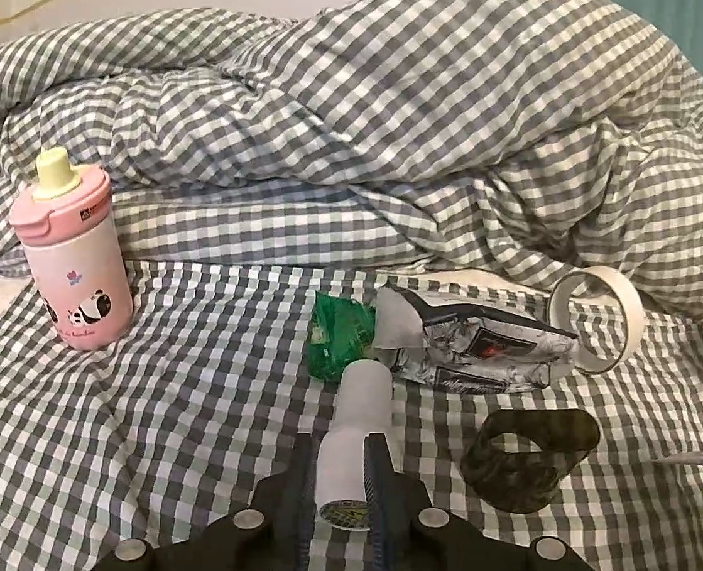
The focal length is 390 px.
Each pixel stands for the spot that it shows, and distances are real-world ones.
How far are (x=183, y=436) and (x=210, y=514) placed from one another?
5.4cm

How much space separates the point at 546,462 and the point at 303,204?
27.1 centimetres

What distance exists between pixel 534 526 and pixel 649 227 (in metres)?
0.28

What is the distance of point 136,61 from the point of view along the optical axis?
32.4 centimetres

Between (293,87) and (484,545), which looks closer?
(484,545)

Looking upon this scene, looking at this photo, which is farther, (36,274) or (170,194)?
(170,194)

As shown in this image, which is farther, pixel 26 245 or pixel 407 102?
pixel 407 102

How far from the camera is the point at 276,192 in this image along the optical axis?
33.2 cm

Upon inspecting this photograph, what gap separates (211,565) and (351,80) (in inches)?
11.93

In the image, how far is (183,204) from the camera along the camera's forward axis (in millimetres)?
323

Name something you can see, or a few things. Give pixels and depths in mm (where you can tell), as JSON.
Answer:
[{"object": "crinkled foil pouch", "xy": [471, 344], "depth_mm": 212}, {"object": "plastic bottle", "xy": [352, 438]}, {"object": "checked sheet", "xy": [100, 451], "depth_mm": 180}]

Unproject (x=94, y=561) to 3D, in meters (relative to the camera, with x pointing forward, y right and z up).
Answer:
(0.128, -0.133, -0.135)

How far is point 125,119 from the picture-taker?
292mm

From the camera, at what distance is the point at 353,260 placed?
0.35 m

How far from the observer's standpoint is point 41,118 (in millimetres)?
289

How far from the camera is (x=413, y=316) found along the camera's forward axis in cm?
20.0

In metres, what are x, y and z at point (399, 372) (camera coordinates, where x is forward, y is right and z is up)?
(0.239, 0.030, -0.054)

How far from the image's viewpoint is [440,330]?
0.643 ft
